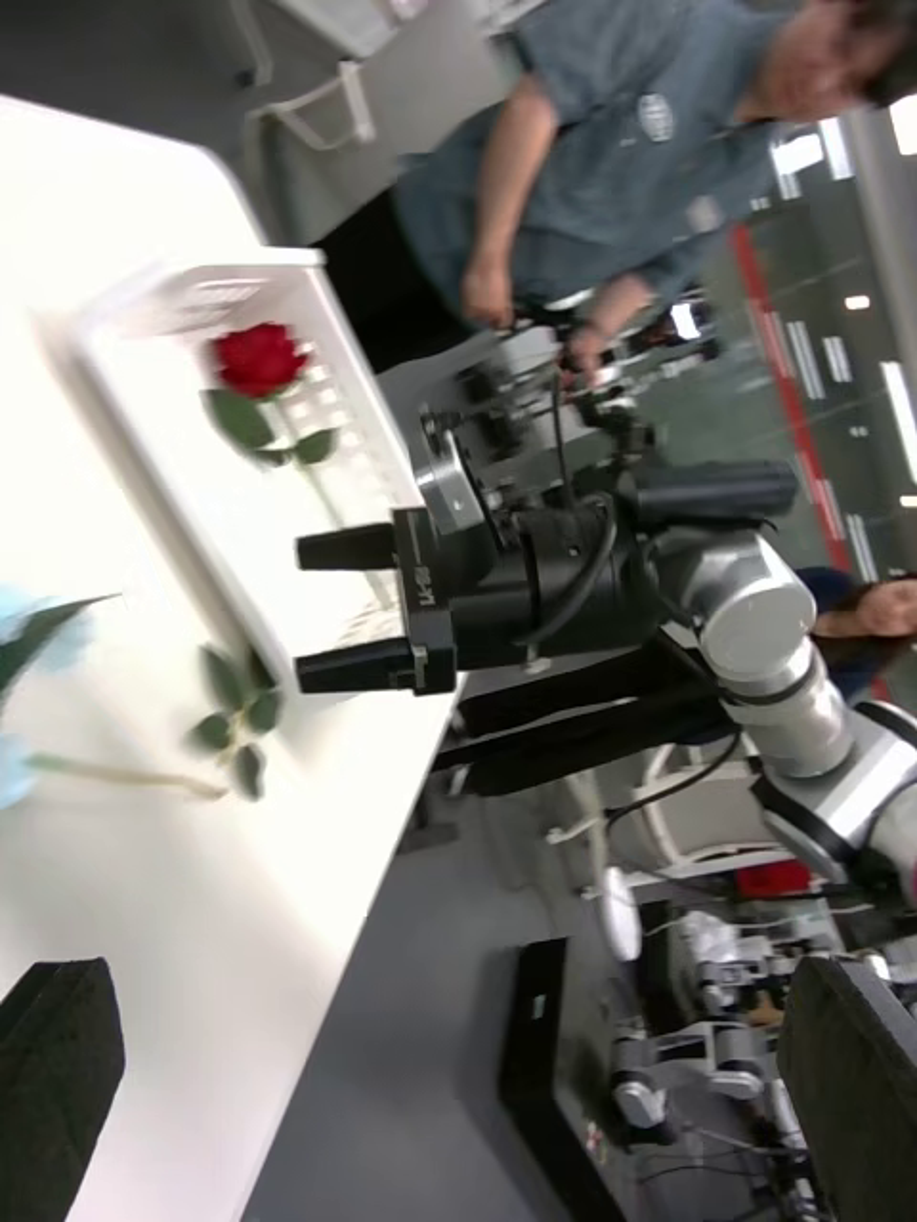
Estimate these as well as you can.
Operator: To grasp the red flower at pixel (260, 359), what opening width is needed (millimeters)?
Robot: 82 millimeters
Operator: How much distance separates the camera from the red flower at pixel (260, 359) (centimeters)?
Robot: 69.2 centimeters
